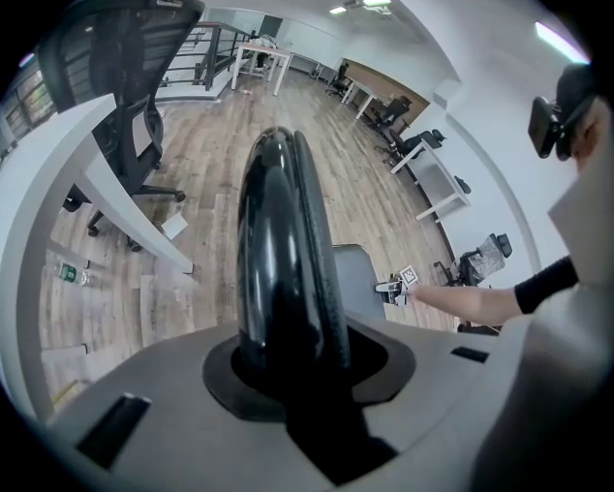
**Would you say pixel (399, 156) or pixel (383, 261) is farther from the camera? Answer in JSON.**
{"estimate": "pixel (399, 156)"}

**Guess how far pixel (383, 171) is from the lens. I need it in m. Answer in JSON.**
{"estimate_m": 1.95}

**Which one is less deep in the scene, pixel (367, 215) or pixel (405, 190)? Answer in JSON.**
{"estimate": "pixel (367, 215)"}

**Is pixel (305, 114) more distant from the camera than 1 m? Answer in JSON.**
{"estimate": true}

